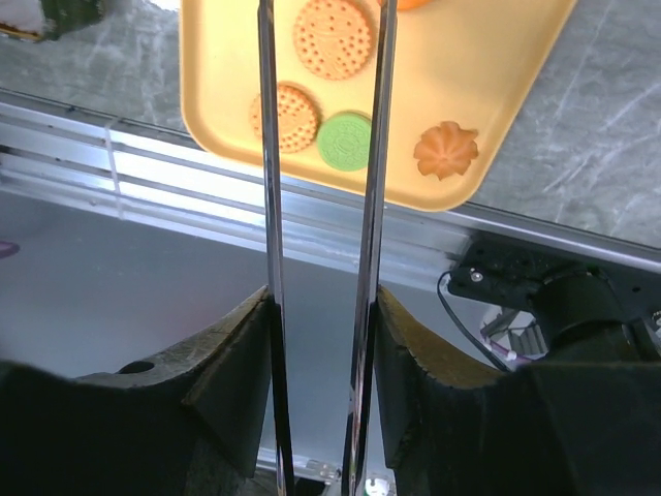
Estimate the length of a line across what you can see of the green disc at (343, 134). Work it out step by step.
Actual size ≈ 4.3 cm
Opposite edges: (343, 112), (343, 171)
Size in the image = 171 − 112 = 59 px
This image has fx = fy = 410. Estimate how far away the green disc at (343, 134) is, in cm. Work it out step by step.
Distance = focal length × actual size ÷ size in the image = 410 × 4.3 ÷ 59 = 29.9 cm
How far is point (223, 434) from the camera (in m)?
0.082
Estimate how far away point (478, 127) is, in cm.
28.0
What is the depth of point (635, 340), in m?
0.254
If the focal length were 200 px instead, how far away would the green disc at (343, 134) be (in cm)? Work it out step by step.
Distance = focal length × actual size ÷ size in the image = 200 × 4.3 ÷ 59 = 14.6 cm
